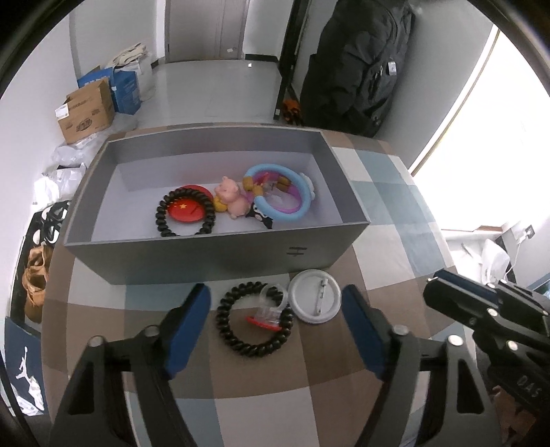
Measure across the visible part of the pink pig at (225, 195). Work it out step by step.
Real span ≈ 3.1 cm
Edges: (219, 184), (238, 216)
Span in the image = √((238 − 219)² + (216 − 184)²) = 37 px
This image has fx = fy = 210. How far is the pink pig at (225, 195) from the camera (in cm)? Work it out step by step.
Distance from the camera = focal length × real span ÷ span in the image = 210 × 3.1 ÷ 37 = 17.6 cm
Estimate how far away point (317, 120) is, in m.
0.469
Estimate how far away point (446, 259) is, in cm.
19.3
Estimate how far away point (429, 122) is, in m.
0.287
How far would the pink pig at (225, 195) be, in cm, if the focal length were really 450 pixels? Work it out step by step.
Distance from the camera = focal length × real span ÷ span in the image = 450 × 3.1 ÷ 37 = 37.7 cm
